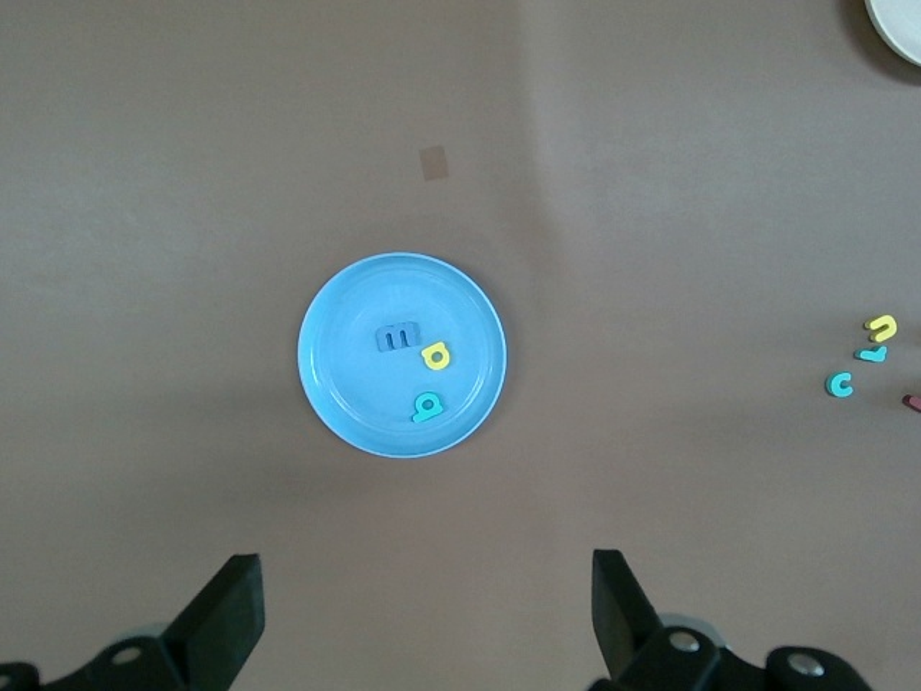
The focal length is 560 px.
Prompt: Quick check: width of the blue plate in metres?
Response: 0.198 meters

